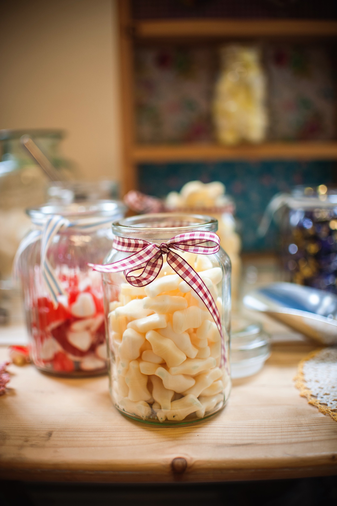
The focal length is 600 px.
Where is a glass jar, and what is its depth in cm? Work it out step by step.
Pixel: (168, 330)
Opposite edges: (165, 213), (170, 424)
Size in pixels = sqrt((170 - 165)**2 + (424 - 213)**2) = 211 px
Actual size ~ 15.7 cm
Distance from the camera = focal length * actual size / size in pixels = 600 * 15.7 / 211 = 44.6 cm
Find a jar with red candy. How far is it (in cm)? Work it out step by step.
Pixel: (67, 285)
Opposite edges: (62, 375), (70, 205)
Size in pixels = sqrt((70 - 62)**2 + (375 - 205)**2) = 170 px
Actual size ~ 15.1 cm
Distance from the camera = focal length * actual size / size in pixels = 600 * 15.1 / 170 = 53.3 cm
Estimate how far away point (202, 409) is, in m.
0.453
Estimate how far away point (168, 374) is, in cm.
43.8
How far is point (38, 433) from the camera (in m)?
0.448
